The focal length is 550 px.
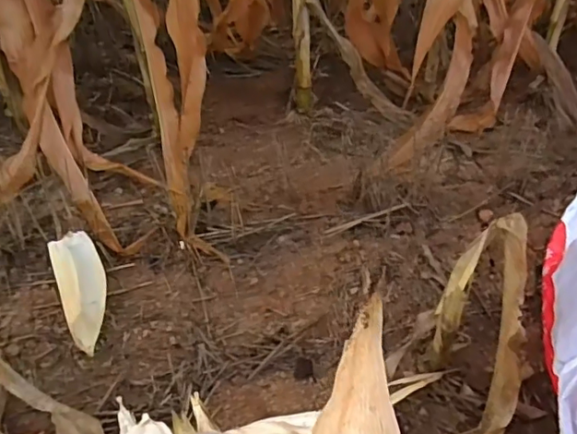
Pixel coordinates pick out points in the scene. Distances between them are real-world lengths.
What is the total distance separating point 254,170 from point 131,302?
38.8 cm

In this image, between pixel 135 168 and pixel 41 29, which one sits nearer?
pixel 41 29

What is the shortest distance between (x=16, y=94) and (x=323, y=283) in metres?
0.733

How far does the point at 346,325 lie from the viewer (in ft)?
2.964

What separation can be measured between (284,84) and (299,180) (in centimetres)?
37.2

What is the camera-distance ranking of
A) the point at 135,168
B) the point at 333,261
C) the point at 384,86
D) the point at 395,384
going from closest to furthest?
the point at 395,384
the point at 333,261
the point at 135,168
the point at 384,86

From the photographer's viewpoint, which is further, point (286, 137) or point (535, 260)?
point (286, 137)

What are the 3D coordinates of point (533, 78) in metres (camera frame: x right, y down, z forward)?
(0.572, -0.322, 1.289)

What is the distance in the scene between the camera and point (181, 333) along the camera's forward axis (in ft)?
2.892

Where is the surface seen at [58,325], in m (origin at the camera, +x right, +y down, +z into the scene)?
(-0.370, 0.174, 0.887)

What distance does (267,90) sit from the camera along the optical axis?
1352mm

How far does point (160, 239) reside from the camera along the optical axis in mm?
1008

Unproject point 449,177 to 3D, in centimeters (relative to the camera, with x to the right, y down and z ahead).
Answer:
(33.3, -8.1, 114.1)

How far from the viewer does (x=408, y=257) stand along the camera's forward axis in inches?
38.70

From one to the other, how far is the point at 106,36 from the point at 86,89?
13.8 centimetres

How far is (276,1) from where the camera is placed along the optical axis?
1671 mm

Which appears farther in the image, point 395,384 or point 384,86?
point 384,86

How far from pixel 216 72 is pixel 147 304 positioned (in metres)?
0.683

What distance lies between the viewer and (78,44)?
133.5 cm

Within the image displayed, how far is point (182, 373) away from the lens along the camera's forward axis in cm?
83.0

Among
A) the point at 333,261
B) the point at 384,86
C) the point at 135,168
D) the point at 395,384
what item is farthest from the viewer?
the point at 384,86

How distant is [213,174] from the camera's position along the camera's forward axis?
114.4 centimetres

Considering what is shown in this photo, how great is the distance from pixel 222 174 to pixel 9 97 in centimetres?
46.1
